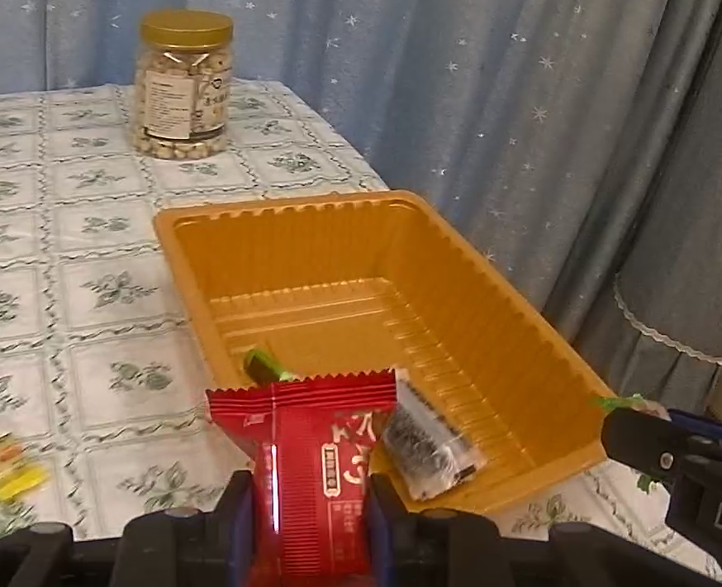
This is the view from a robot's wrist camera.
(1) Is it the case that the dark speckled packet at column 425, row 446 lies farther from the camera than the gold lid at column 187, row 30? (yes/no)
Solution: no
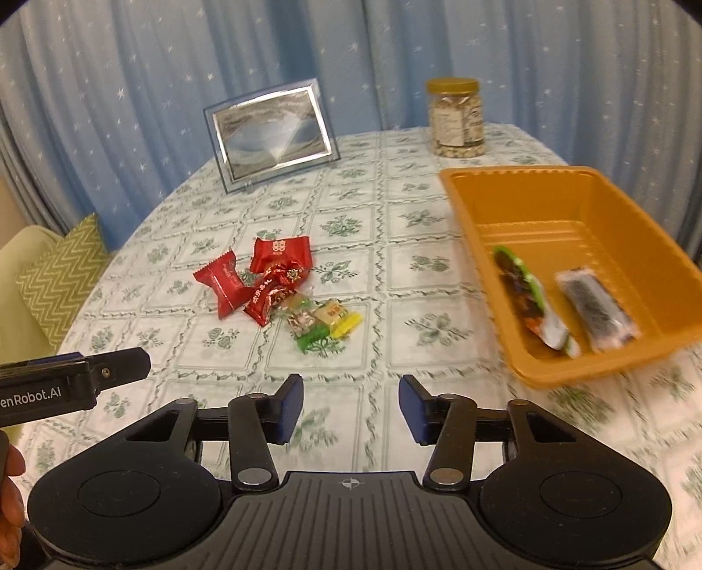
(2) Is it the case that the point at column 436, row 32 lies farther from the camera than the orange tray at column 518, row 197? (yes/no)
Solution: yes
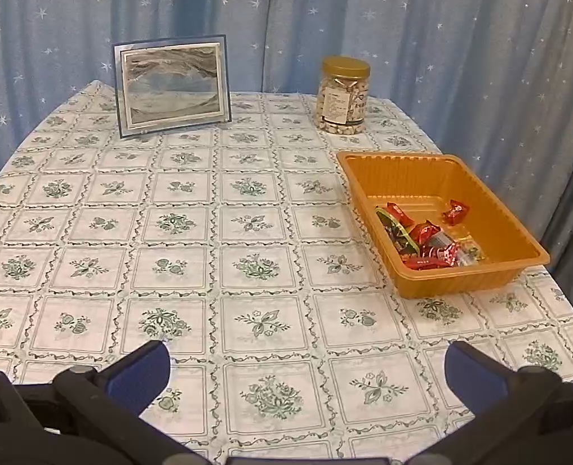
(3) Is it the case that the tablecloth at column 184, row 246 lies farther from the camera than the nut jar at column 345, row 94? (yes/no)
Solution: no
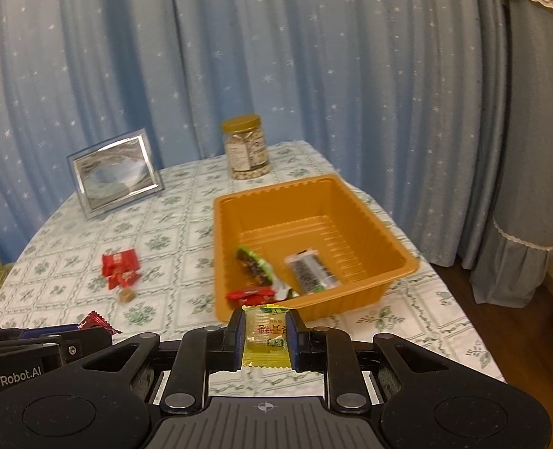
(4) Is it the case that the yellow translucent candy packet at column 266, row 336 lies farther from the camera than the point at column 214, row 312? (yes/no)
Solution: no
